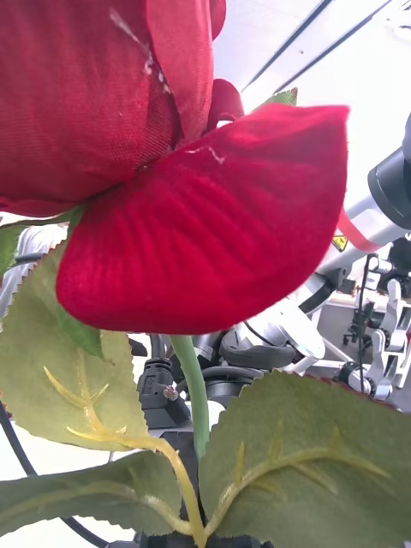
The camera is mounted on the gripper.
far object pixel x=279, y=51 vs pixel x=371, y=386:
pixel x=279, y=51
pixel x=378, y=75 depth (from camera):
3.1 metres
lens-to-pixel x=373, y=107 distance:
3.6 metres
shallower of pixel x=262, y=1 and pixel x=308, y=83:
pixel x=262, y=1
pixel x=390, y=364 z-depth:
2.3 metres
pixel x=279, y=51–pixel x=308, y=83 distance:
0.5 metres
